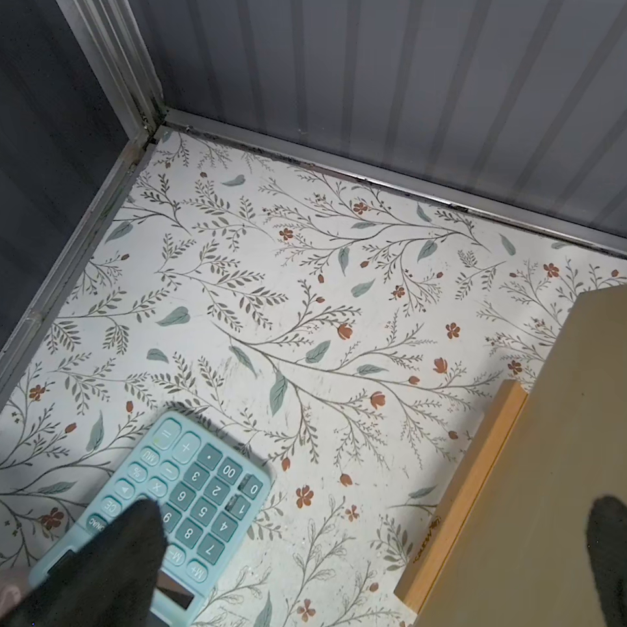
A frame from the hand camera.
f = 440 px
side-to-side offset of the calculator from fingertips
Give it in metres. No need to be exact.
Left by 0.14 m.
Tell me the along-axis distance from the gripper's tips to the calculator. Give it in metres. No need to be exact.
Around 0.19 m.
